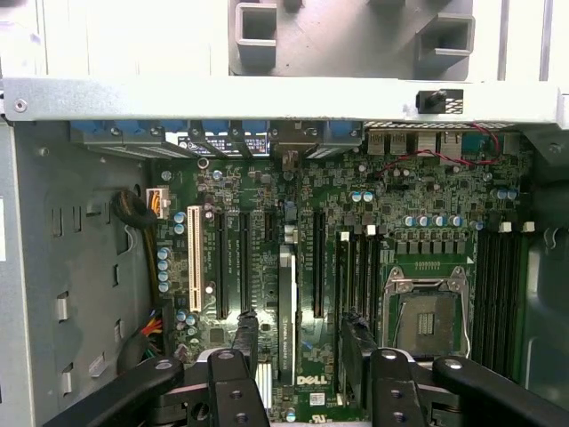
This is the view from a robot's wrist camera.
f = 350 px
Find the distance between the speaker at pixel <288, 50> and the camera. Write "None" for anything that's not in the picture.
None
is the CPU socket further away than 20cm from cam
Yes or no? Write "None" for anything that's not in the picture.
Yes.
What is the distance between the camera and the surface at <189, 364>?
30.0cm.
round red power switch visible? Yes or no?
No.
